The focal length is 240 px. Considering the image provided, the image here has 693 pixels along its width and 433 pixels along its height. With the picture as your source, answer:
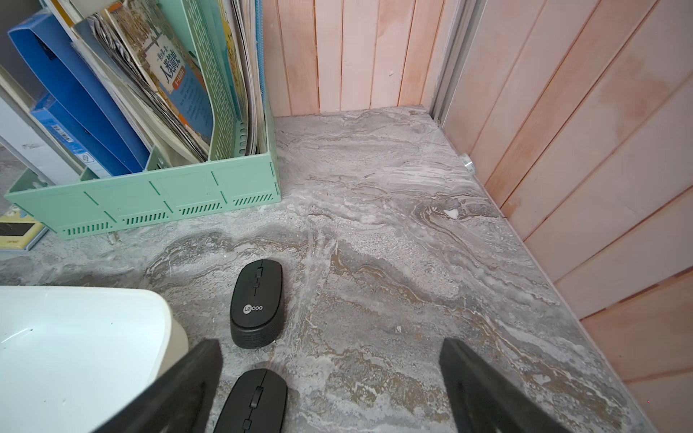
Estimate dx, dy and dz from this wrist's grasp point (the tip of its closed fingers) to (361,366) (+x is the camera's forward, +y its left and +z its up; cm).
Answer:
(16.3, -3.0, -10.1)

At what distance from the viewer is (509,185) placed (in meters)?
0.419

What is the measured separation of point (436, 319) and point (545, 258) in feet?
0.726

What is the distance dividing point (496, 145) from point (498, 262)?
0.221 meters

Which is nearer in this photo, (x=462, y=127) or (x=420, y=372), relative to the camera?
(x=420, y=372)

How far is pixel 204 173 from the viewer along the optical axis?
33.3cm

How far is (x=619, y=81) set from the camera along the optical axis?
26.7cm

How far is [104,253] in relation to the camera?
0.350 m

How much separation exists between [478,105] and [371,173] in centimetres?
25.2

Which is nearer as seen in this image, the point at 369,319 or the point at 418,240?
the point at 369,319

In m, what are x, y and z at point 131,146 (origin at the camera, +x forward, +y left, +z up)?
(0.333, 0.275, 0.086)

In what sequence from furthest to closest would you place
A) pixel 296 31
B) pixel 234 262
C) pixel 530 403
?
pixel 296 31
pixel 234 262
pixel 530 403

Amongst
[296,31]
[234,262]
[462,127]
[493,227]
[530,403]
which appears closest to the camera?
[530,403]

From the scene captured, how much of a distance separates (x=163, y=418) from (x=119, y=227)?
0.411m

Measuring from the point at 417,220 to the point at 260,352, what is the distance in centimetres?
27.1

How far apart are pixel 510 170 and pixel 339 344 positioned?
0.389 m

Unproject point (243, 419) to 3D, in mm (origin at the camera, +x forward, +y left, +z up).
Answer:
(215, 79, -171)

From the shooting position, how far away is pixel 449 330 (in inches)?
10.91

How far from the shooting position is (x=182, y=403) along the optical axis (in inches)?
2.83

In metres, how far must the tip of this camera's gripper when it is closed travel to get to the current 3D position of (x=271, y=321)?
0.191

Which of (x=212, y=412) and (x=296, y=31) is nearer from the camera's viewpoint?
(x=212, y=412)

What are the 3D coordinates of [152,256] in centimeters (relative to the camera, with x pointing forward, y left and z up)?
(34.5, 25.6, -5.7)

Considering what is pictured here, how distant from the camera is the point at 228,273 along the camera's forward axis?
327mm

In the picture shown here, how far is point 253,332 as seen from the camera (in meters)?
0.256

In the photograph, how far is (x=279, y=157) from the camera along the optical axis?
47.7cm

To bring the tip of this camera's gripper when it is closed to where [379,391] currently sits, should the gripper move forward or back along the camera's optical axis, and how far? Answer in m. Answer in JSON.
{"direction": "forward", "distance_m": 0.149}

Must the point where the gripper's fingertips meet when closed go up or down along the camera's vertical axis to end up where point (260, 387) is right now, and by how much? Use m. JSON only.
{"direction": "down", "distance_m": 0.106}
